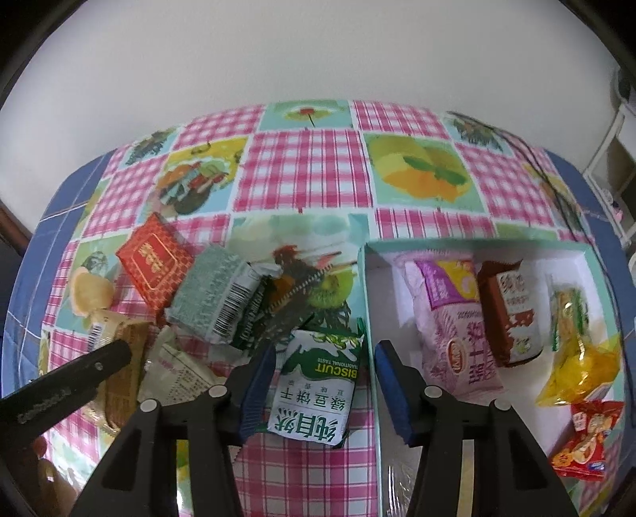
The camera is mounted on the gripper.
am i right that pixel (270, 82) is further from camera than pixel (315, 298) Yes
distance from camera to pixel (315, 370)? Approximately 12.9 centimeters.
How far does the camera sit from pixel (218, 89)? I'd say 25.7 centimeters.
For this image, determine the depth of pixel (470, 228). About 19.1 centimeters.
